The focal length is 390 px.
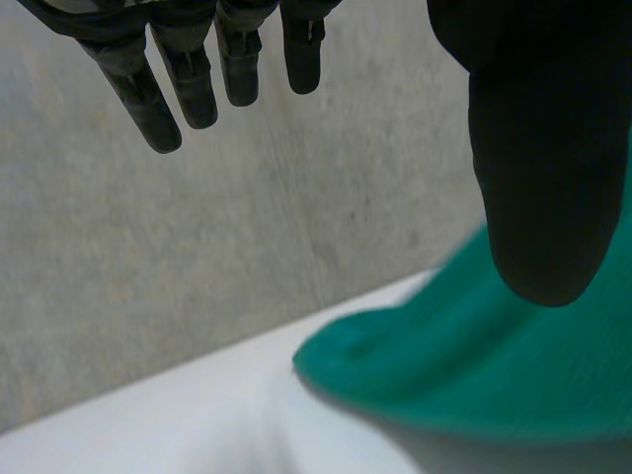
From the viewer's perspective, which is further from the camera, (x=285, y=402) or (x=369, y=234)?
(x=369, y=234)

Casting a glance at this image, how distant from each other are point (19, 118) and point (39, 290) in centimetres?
24.6

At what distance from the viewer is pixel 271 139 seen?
2.123 ft

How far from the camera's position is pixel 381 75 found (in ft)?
2.290

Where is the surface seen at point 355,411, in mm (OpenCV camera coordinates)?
(41, 185, 418)

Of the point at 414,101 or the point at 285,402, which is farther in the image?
the point at 414,101

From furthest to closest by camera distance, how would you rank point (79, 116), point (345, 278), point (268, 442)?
point (345, 278) → point (79, 116) → point (268, 442)

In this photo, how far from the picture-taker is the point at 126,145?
57.9 centimetres

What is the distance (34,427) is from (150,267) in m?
0.282

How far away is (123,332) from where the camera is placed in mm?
607

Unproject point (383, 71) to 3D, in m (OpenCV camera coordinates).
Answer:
(0.121, -0.306, 0.699)

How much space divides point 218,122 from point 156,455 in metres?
0.468

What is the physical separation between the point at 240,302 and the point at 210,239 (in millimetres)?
119

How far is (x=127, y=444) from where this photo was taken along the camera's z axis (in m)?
0.459

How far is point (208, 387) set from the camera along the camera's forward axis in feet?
1.785

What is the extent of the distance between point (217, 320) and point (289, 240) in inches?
7.16

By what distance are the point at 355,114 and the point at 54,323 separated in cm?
59.1

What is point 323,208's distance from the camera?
0.690 m

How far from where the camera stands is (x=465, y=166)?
777 mm

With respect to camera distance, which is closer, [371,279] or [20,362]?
[20,362]

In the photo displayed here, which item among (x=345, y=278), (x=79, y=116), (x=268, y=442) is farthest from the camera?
(x=345, y=278)

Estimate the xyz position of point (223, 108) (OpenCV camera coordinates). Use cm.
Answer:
(-14.9, -21.1, 61.7)

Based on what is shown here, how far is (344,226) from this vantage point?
706mm
